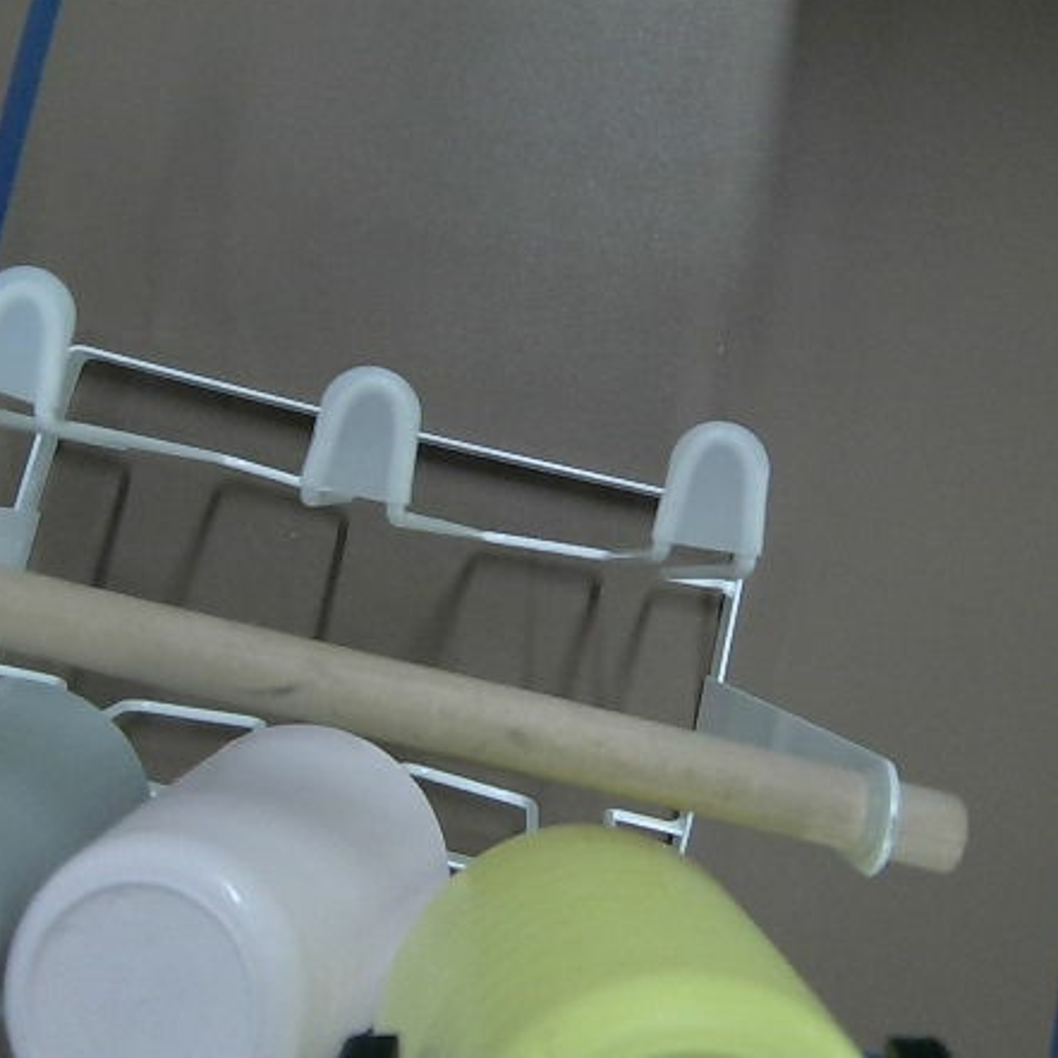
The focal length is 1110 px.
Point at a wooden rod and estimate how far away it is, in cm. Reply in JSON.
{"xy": [190, 652], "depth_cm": 18.9}
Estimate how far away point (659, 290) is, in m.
0.377
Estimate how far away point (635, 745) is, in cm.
19.0
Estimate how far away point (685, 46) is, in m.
0.386
